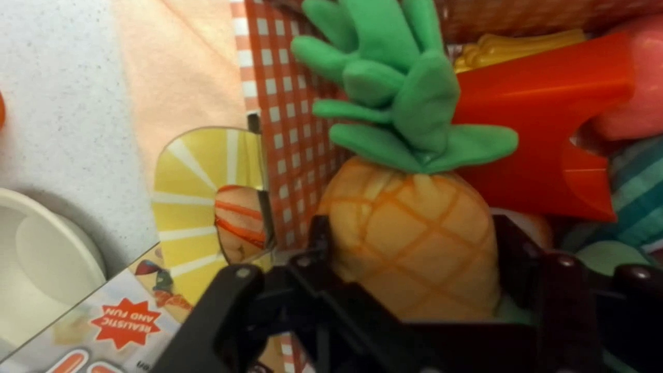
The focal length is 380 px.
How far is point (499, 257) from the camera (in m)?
0.148
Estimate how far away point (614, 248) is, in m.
0.160
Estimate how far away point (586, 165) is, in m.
0.164
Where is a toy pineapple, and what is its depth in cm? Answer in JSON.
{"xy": [411, 219], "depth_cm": 13.7}
